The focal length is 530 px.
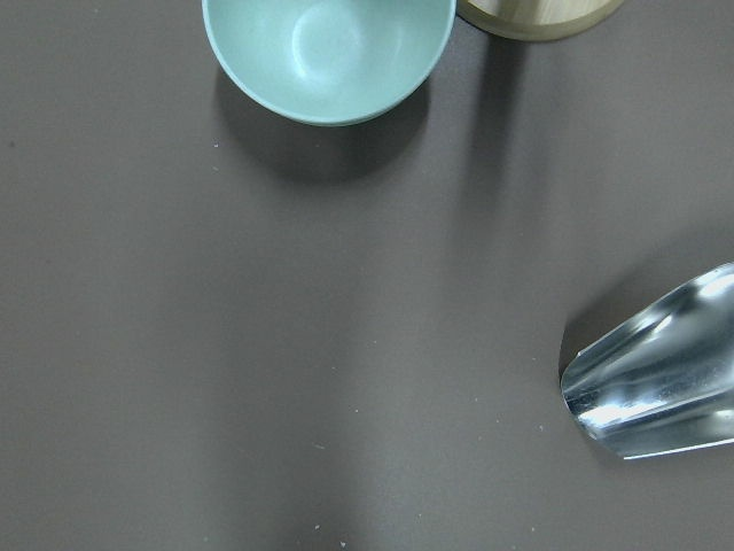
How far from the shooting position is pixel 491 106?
1.089 feet

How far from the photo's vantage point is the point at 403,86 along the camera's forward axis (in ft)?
0.964

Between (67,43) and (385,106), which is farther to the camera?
(67,43)

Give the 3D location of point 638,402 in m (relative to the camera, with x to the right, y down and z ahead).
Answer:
(0.158, 0.075, 0.311)

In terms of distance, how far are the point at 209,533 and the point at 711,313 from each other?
32.8 centimetres

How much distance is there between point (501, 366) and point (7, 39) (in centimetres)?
37.8

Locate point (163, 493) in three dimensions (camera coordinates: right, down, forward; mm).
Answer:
(-130, 139, 335)

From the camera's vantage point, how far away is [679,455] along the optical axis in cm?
32.8

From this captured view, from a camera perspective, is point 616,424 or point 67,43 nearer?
point 616,424

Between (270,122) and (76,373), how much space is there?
20.2 cm

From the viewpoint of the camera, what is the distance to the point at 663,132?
0.329 m

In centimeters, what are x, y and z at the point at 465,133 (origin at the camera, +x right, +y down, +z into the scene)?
(6.0, -8.8, 33.2)

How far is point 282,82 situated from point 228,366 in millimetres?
178

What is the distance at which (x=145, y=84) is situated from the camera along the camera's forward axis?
33.7 cm

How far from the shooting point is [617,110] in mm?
330

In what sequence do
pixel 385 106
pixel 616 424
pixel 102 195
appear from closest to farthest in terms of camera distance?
pixel 385 106, pixel 616 424, pixel 102 195

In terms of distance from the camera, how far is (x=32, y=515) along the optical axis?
0.337 m

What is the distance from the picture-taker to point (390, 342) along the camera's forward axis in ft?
1.091

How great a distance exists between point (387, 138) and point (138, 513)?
0.285 meters

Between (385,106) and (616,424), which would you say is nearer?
(385,106)

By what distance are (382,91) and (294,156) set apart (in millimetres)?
68

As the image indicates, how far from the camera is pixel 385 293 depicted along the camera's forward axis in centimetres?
33.3

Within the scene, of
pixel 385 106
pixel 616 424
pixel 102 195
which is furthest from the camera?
pixel 102 195
